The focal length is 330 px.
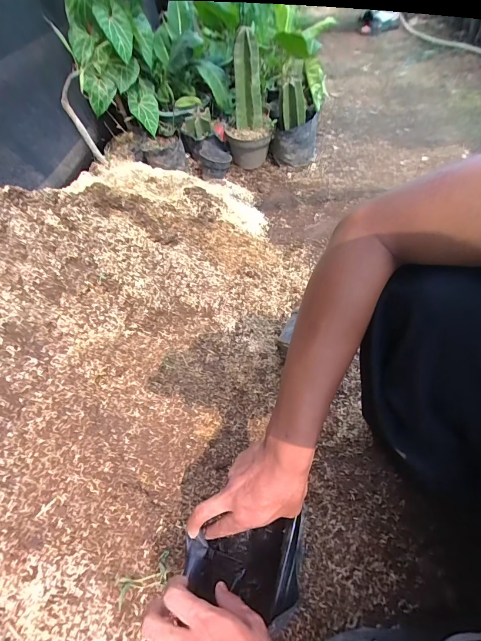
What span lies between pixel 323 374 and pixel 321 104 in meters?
1.793

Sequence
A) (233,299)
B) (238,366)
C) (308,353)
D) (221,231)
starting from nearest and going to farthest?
(308,353) < (238,366) < (233,299) < (221,231)

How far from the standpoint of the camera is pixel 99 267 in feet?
2.280

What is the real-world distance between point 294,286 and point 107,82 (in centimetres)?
103.0

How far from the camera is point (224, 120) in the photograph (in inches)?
50.52

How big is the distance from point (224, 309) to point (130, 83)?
104.2 cm

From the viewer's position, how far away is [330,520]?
54.7 cm

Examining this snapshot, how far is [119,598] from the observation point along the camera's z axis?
45.3 centimetres

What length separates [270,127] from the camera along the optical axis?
1.254m

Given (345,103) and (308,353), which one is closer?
(308,353)

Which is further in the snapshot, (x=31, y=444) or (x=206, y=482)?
(x=206, y=482)

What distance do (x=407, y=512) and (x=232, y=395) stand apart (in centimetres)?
36.8

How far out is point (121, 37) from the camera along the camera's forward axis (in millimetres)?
1137

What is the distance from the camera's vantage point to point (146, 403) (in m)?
0.624

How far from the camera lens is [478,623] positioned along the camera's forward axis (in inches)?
17.34

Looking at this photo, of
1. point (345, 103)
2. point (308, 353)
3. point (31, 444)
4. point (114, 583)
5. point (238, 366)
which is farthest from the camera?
point (345, 103)

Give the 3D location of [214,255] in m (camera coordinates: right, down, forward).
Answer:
(-0.066, -0.167, 0.836)

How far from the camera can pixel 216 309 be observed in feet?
2.564

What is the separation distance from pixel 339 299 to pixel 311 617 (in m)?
0.470

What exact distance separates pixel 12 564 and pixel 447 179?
2.300ft

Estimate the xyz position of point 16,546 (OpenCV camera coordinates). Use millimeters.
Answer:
(-328, 331, 478)

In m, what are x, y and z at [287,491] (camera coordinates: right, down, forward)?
(0.051, 0.186, 0.354)

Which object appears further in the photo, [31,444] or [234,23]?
[234,23]
